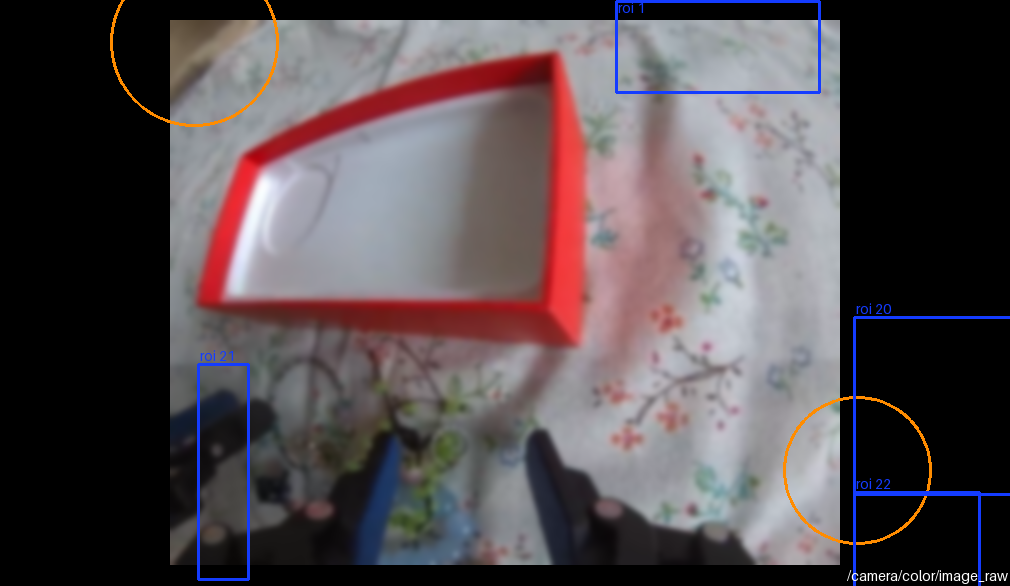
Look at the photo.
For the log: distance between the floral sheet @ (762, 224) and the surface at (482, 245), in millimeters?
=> 120
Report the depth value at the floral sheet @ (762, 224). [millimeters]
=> 129
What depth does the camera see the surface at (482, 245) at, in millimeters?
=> 117
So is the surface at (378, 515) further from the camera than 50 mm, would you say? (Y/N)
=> Y
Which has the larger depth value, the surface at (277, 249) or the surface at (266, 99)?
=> surface at (266, 99)
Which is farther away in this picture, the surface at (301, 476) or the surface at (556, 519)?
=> surface at (301, 476)
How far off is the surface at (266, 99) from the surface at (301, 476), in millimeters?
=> 394
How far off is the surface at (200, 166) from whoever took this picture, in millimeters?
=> 310
